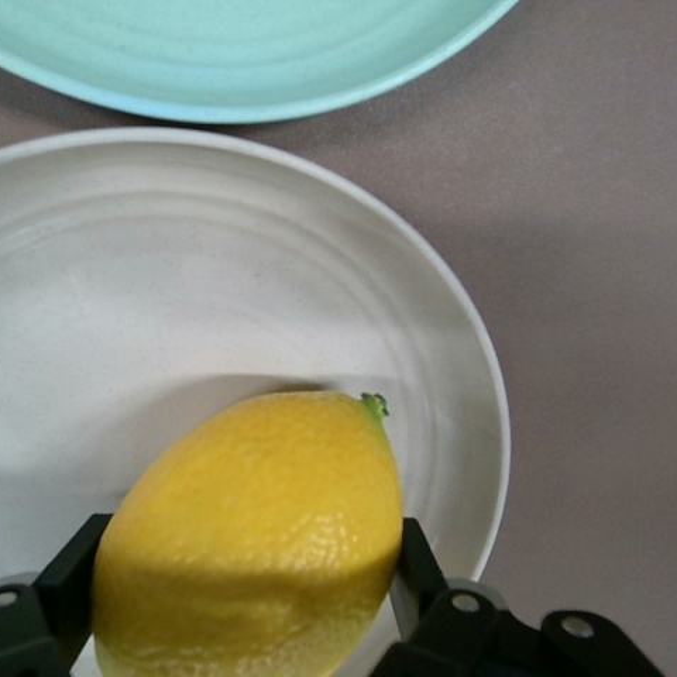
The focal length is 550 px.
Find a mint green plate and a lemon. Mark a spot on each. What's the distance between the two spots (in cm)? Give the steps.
Mint green plate: at (168, 59), depth ~ 12.9 cm
Lemon: at (247, 553), depth ~ 11.9 cm
Difference in the image plane ~ 11.5 cm
Depth difference = 12.9 - 11.9 = 1.0 cm
Straight-line distance = sqrt(difference in the image plane**2 + depth difference**2) = sqrt(11.5**2 + 1.0**2) = 11.5 cm
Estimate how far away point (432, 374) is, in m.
0.167
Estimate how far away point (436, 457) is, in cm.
17.6
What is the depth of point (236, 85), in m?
0.128
